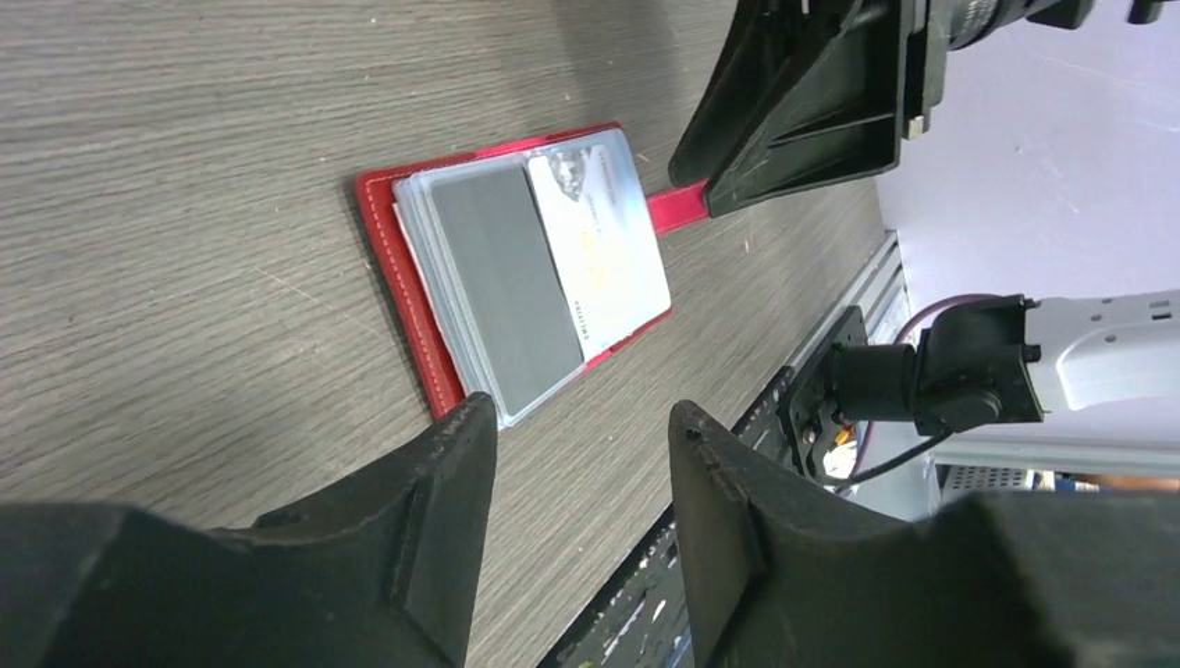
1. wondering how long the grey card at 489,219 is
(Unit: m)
Roughly 0.08 metres at its longest.
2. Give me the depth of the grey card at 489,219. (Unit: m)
The grey card at 489,219 sits about 0.22 metres away.
